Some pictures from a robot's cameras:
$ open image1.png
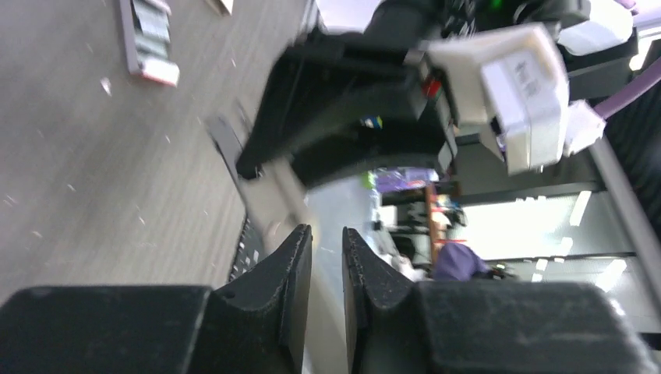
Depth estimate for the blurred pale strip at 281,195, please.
7.8 inches
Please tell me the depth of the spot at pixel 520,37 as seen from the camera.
5.6 inches
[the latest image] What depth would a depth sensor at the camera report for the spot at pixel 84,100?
9.2 inches
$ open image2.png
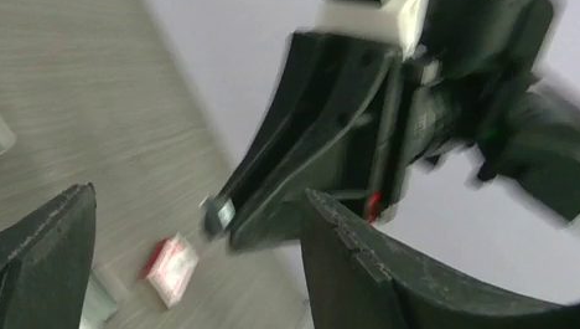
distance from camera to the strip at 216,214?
9.8 inches
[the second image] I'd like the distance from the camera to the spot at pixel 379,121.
10.7 inches
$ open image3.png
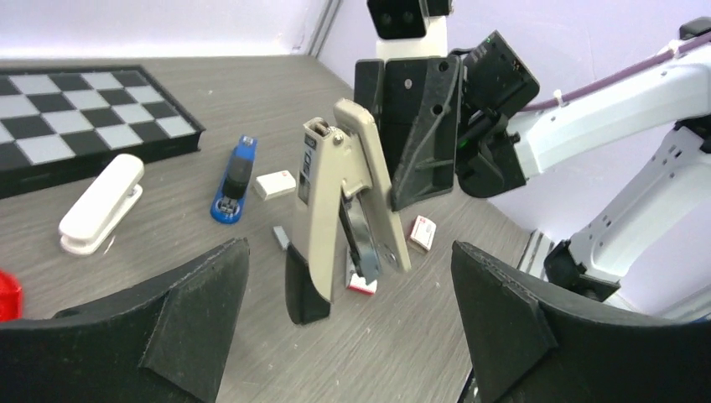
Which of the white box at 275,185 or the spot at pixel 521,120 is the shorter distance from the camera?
The spot at pixel 521,120
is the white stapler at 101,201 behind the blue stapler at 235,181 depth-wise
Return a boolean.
False
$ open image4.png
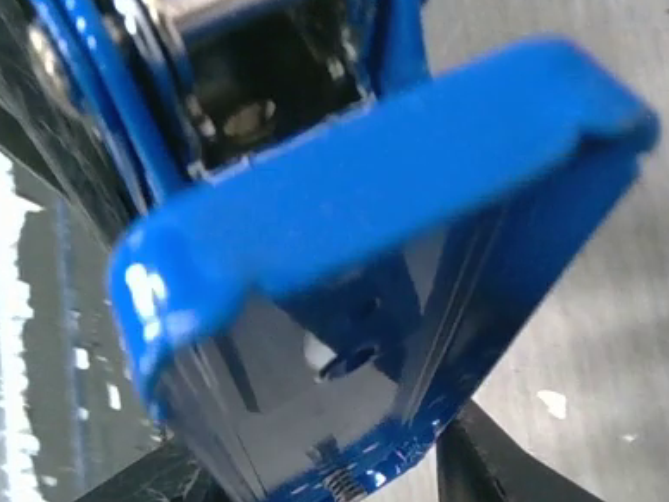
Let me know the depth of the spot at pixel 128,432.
14.7 inches
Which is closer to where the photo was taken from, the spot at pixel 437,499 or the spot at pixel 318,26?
The spot at pixel 318,26
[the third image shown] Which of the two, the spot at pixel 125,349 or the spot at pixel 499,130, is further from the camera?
The spot at pixel 499,130
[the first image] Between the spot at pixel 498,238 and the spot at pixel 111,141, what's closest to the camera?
The spot at pixel 111,141
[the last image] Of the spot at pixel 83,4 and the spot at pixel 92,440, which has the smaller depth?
The spot at pixel 83,4
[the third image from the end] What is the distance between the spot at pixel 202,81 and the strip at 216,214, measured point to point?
20.7 inches
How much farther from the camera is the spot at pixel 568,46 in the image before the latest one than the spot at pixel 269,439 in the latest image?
23.6 inches
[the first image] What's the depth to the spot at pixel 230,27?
16.3 inches
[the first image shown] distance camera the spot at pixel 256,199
7.9 inches
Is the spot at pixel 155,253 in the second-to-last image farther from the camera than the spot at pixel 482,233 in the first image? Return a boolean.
False
